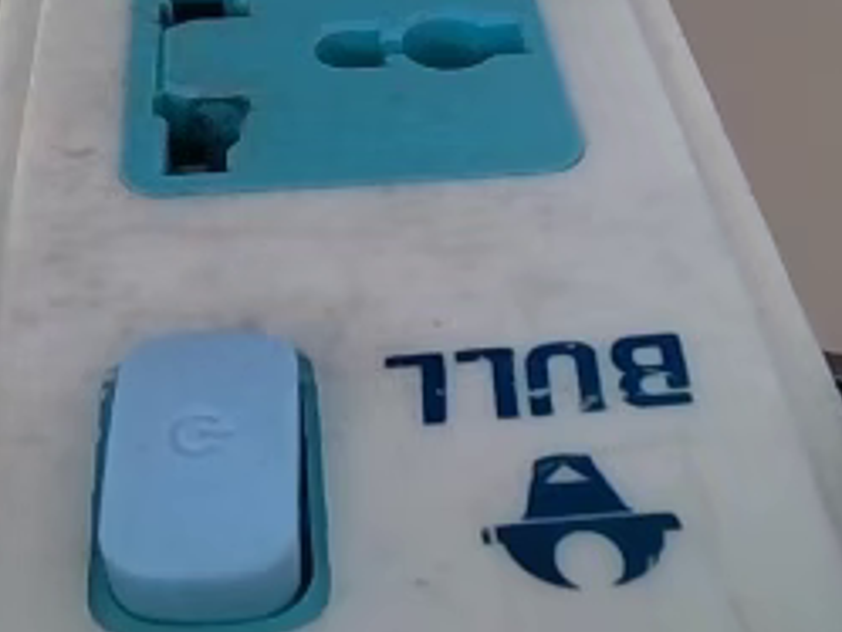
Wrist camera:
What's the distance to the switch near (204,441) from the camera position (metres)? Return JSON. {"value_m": 0.074}
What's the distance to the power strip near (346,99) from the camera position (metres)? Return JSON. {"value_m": 0.099}
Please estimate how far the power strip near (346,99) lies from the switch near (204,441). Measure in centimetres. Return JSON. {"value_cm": 3.5}
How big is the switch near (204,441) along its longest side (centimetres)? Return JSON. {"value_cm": 1.7}
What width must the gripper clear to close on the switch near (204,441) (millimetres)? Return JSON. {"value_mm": 11}
